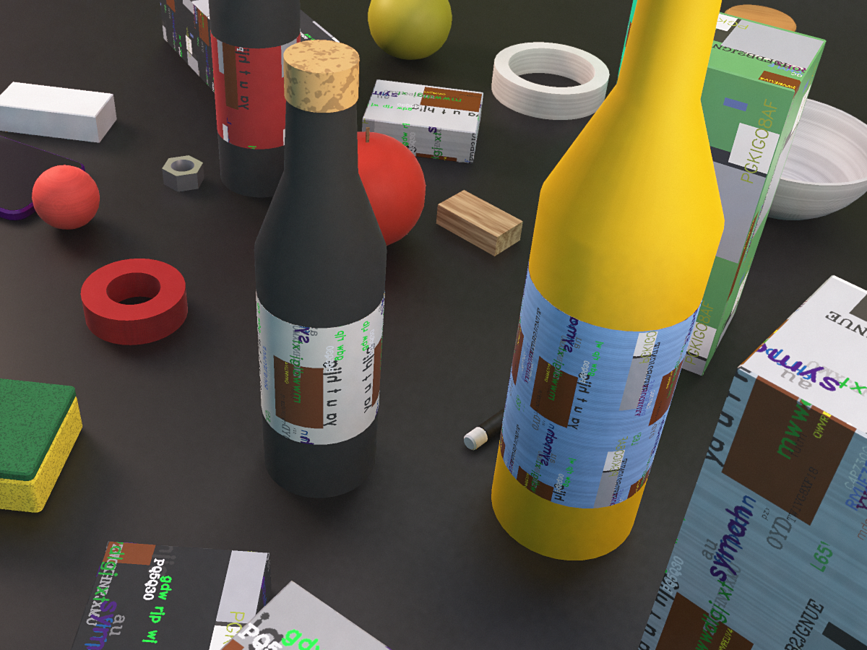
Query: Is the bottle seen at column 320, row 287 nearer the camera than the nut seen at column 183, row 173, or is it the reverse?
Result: bottle
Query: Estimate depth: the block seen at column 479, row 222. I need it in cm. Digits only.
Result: 71.0
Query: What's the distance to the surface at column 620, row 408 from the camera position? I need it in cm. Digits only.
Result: 44.4
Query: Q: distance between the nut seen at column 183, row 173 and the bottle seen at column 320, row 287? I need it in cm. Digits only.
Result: 33.3
